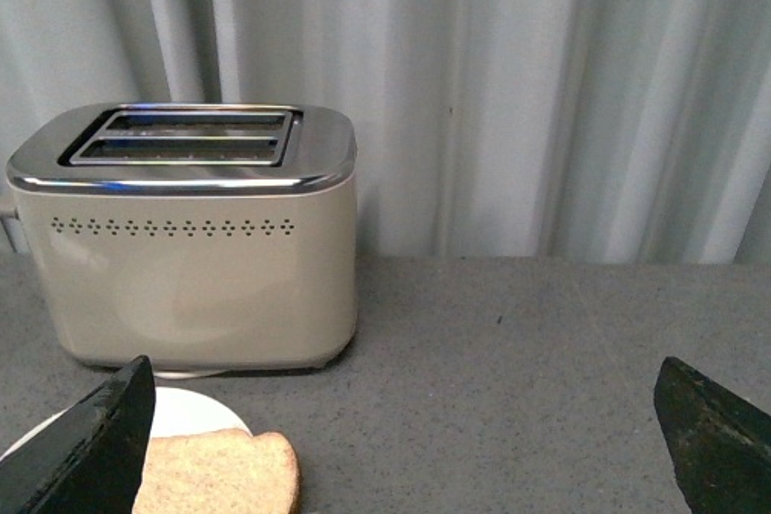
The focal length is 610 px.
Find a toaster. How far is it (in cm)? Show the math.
Position in the image: (190, 227)
Opposite edges: (26, 237), (354, 237)
Size in the image = 354 - 26 = 328 px
Actual size: about 23.8 cm
Distance = focal length * actual size / size in the image = 610 * 23.8 / 328 = 44.3 cm
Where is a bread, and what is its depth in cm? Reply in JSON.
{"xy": [216, 504], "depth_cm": 37.1}
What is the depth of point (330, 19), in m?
0.592
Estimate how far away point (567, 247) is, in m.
0.699
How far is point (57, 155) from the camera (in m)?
0.441
